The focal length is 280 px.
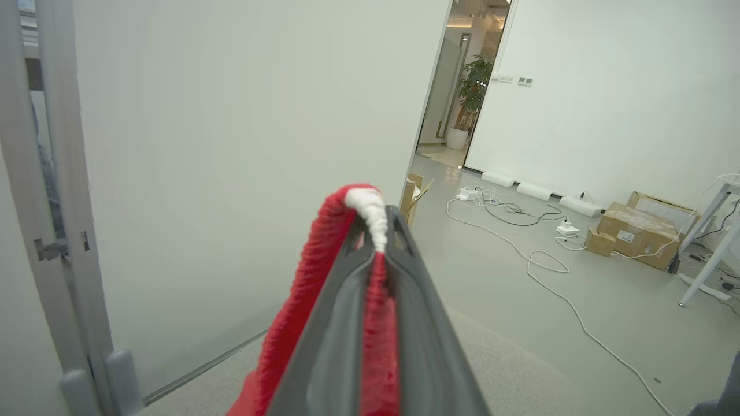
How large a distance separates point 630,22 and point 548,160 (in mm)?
1336

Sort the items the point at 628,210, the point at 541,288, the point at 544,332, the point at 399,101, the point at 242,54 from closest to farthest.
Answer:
the point at 242,54 → the point at 399,101 → the point at 544,332 → the point at 541,288 → the point at 628,210

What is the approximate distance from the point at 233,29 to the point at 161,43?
0.402ft

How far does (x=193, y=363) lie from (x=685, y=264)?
2.989 metres

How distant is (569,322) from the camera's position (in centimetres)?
117.9

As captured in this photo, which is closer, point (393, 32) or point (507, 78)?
point (393, 32)

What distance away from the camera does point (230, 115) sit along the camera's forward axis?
0.546 metres

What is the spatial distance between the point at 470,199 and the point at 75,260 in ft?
8.010

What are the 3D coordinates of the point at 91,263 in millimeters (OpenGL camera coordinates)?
(-460, -108, -446)

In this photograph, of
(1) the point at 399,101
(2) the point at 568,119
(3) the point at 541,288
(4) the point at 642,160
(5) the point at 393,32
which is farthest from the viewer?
(2) the point at 568,119

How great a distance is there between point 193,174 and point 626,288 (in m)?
2.105

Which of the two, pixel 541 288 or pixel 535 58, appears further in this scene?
pixel 535 58

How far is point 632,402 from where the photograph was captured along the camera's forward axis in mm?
850

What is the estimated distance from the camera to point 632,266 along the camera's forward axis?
1.798 meters

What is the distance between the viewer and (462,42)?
3.899 metres

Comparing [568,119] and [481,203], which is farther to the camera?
[568,119]

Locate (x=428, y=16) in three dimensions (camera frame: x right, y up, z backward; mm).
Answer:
(191, 593, -904)

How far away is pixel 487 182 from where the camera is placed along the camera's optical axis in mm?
3103

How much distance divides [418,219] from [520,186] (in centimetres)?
175.3

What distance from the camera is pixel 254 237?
2.281 feet

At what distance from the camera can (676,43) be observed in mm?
2121

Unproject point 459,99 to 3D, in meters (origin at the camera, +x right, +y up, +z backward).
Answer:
(1.376, 1.536, -4.319)

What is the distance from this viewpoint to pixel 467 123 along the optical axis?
13.821 feet
